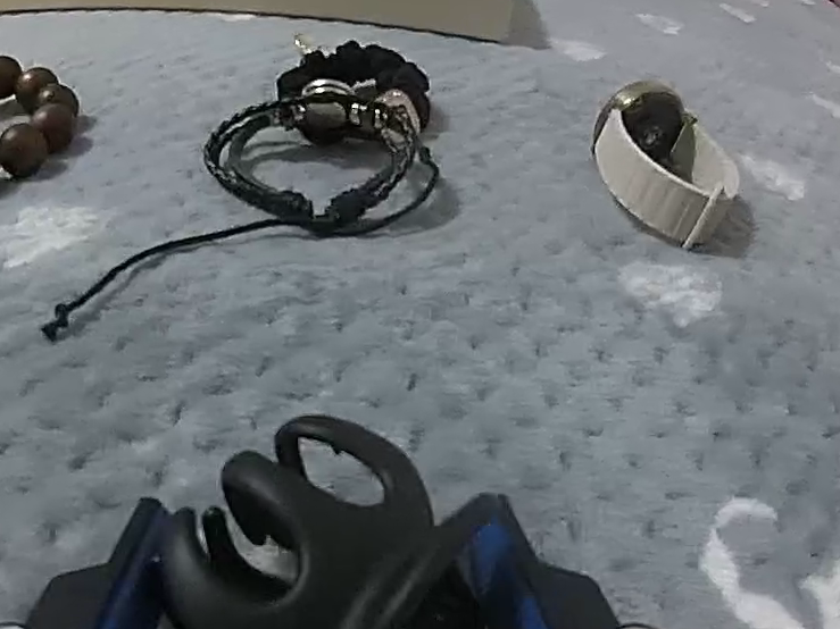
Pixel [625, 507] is 0.000 m above the bed.
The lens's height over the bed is 0.119 m.
